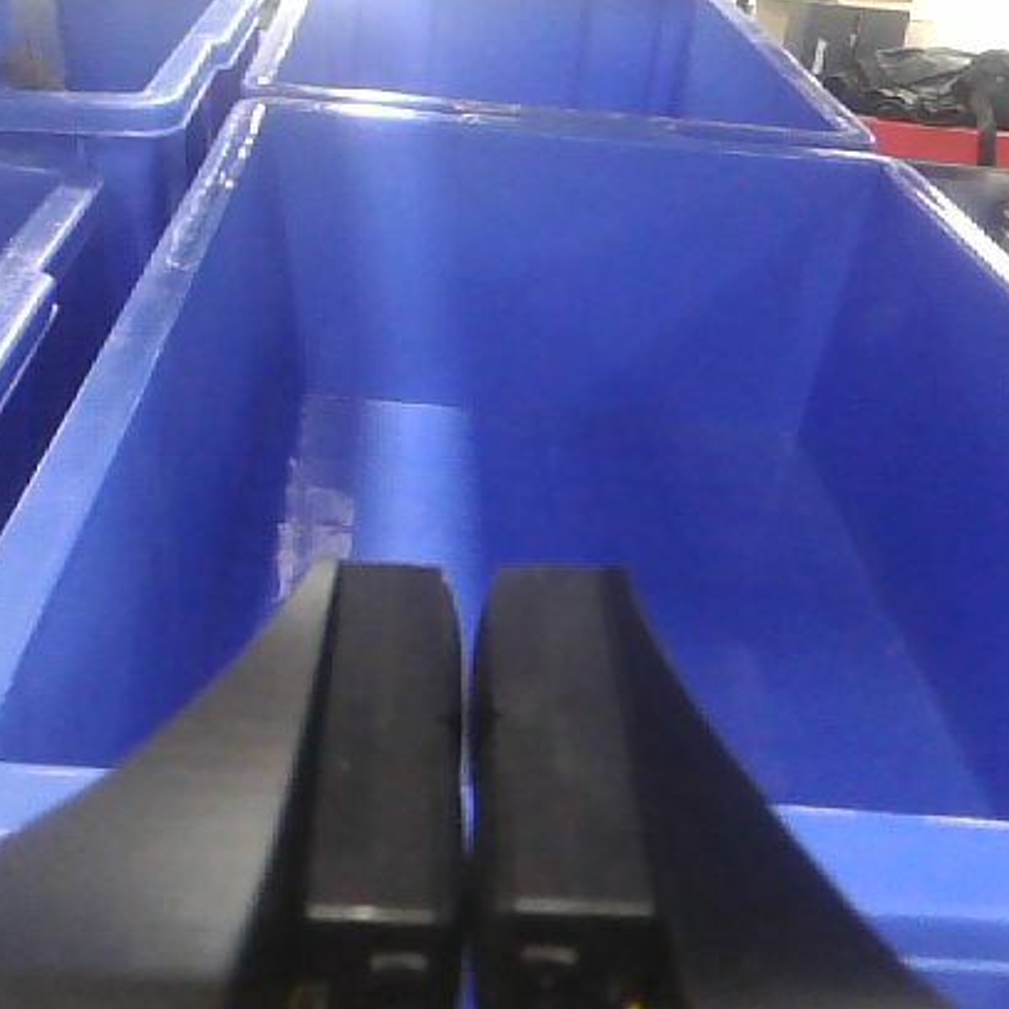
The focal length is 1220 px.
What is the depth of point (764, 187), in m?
0.630
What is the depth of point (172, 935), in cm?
6.1
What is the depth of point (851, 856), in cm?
22.9
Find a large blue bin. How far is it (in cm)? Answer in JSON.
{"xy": [437, 33], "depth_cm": 104.6}
